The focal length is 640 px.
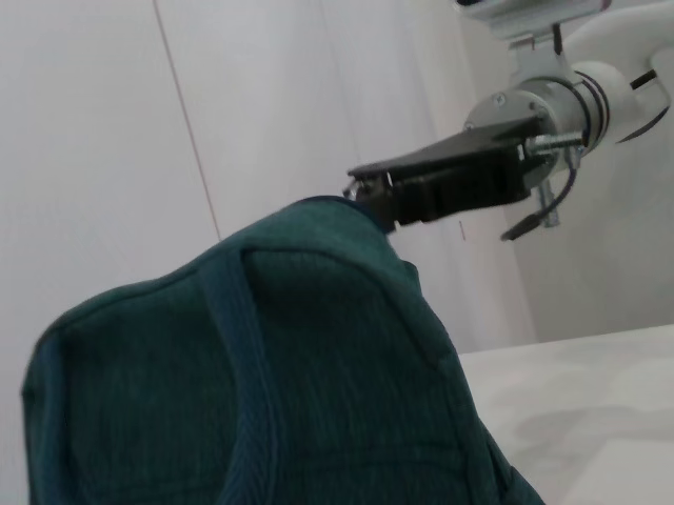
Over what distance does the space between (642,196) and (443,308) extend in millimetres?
636

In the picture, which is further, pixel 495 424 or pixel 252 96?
pixel 252 96

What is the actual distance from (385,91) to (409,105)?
0.092 meters

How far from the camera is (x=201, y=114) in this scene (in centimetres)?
67.1

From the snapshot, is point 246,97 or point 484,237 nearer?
point 246,97

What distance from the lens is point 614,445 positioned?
18.52 inches

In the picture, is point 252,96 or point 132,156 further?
point 252,96

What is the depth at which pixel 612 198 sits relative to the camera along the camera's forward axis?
147.4cm

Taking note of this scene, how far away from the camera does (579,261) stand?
1529mm

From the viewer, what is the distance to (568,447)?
1.591ft

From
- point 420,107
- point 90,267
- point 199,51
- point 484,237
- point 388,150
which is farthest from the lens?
point 484,237

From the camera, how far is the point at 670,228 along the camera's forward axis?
4.691 feet

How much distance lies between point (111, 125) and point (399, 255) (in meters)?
0.547

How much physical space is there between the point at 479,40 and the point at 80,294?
4.295 feet

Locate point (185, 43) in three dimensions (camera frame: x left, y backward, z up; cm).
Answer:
(15.0, -67.2, 22.1)

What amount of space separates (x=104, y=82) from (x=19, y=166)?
127 millimetres

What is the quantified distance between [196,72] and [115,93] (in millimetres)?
122

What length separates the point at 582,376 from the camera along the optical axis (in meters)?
0.622

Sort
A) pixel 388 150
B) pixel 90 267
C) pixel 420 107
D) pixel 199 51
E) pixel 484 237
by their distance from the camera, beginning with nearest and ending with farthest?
pixel 90 267, pixel 199 51, pixel 388 150, pixel 420 107, pixel 484 237

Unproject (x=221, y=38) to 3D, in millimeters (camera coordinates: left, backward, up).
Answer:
(122, -726, 245)

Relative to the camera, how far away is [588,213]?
1.503 metres

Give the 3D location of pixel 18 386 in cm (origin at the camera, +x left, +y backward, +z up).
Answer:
(21.5, -44.9, -9.1)

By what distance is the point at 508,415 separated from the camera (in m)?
0.573
